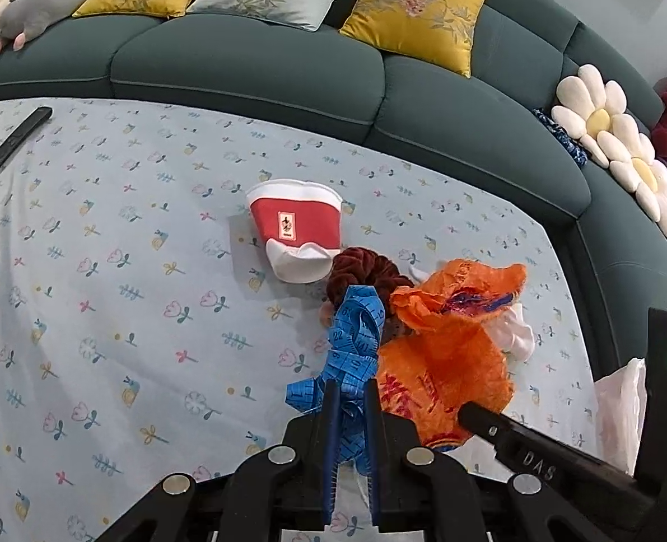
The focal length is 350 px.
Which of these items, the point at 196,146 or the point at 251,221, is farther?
the point at 196,146

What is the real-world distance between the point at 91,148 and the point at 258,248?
259mm

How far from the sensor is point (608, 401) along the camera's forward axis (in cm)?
30.0

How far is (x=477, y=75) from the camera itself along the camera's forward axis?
40.85 inches

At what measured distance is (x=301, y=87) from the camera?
2.319 feet

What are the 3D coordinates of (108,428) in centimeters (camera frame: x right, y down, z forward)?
(-15.6, 10.2, 18.1)

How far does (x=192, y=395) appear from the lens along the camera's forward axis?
0.21 metres

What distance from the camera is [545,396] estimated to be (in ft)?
0.96

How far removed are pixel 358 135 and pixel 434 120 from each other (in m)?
0.19

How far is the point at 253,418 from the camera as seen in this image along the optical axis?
0.22 meters

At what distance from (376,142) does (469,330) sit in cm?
65.9

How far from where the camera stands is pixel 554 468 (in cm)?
10.1

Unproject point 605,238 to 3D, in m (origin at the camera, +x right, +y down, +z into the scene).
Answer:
(0.755, -0.108, 0.743)

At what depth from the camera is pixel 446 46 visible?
87.6cm

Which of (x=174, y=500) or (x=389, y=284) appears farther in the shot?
(x=389, y=284)

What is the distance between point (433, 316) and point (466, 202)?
27.3 cm

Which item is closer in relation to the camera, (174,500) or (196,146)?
(174,500)
